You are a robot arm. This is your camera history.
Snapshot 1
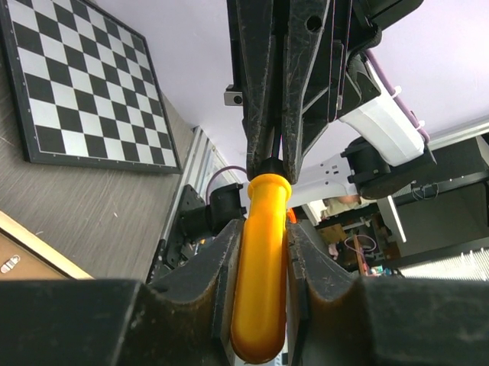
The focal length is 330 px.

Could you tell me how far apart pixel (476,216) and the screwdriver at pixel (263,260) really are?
5031 millimetres
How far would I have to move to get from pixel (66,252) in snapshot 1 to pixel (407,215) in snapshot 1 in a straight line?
4760 millimetres
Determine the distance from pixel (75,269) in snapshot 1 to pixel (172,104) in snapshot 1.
520 millimetres
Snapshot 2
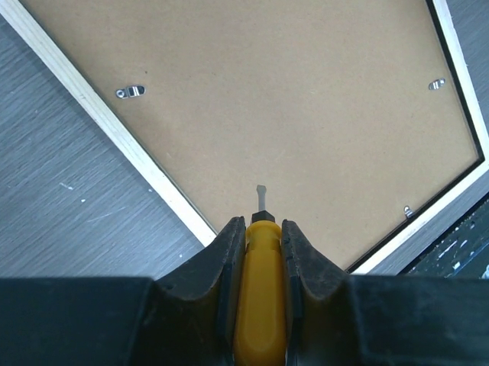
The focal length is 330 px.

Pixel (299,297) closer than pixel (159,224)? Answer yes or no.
Yes
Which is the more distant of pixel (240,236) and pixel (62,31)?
Pixel (62,31)
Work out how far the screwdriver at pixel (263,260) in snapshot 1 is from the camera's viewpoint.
112 millimetres
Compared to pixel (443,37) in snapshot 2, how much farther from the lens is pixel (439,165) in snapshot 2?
51 millimetres
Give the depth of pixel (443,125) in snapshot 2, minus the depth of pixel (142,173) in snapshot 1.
-245 millimetres
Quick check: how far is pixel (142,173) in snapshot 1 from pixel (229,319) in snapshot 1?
543 millimetres
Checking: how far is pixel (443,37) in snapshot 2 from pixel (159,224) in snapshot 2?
342 millimetres
